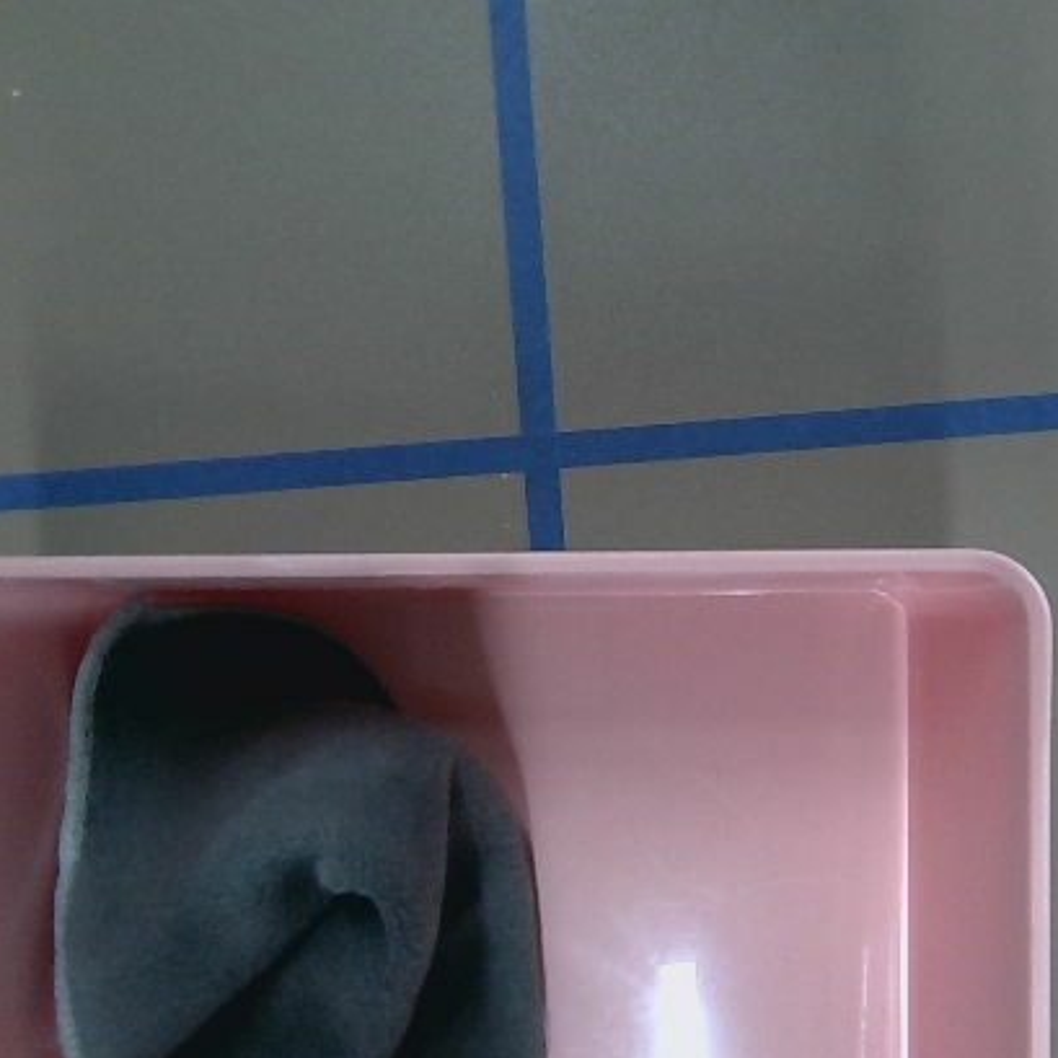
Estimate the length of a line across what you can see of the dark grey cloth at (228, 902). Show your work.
Physical size: about 12.2 cm
Opposite edges: (59, 887), (535, 932)
Size in pixels = sqrt((535 - 59)^2 + (932 - 887)^2) = 478 px
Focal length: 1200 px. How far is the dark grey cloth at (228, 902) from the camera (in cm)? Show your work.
Distance = focal length * physical size / size in pixels = 1200 * 12.2 / 478 = 30.6 cm
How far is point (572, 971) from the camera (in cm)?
33.6
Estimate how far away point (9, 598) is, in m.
0.28
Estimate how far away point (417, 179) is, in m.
0.33
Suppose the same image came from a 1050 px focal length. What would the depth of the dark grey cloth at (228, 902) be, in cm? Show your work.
Distance = focal length * physical size / size in pixels = 1050 * 12.2 / 478 = 26.8 cm
